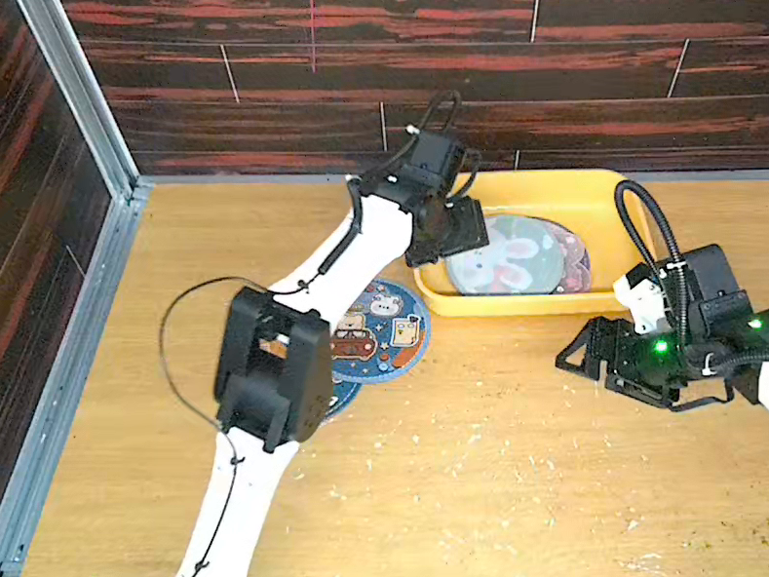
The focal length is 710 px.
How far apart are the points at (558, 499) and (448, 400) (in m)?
0.190
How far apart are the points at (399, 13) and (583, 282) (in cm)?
46.8
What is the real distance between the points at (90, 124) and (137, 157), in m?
0.110
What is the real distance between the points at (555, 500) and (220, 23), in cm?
77.9
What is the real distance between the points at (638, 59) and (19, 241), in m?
0.905
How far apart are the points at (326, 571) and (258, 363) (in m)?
0.334
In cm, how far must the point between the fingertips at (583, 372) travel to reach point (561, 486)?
15.6
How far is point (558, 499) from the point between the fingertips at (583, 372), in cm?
16.7
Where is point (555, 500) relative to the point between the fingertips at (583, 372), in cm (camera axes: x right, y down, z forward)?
-2.8, 16.2, 3.3
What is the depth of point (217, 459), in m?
0.641
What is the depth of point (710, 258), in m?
0.671
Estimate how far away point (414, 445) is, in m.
0.930
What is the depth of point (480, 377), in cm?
98.8
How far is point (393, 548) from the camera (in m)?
0.842
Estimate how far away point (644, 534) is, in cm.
85.7
